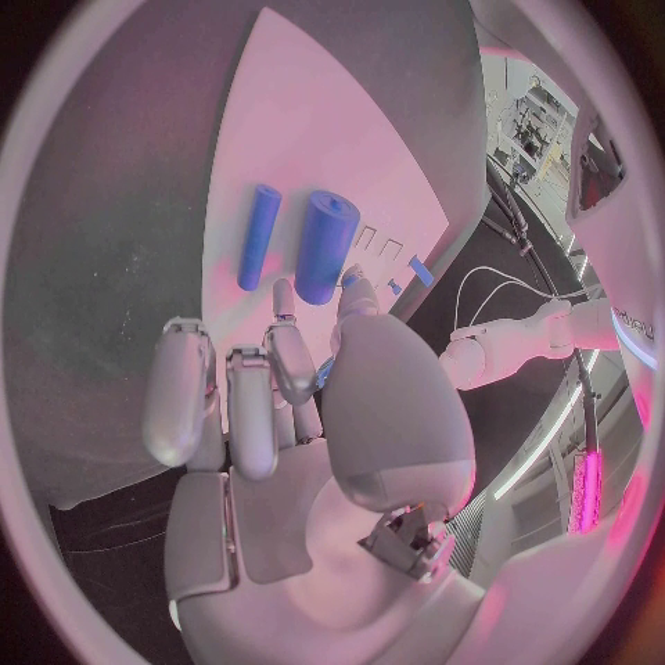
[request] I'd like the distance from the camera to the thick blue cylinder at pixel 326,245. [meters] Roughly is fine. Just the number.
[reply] 0.11
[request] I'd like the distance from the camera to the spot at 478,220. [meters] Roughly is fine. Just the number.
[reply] 0.51
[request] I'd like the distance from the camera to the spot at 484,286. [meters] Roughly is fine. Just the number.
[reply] 0.58
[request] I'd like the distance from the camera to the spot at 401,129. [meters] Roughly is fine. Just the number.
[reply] 0.11
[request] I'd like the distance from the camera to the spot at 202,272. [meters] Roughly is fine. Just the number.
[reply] 0.09
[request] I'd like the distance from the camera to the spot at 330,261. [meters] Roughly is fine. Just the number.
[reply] 0.11
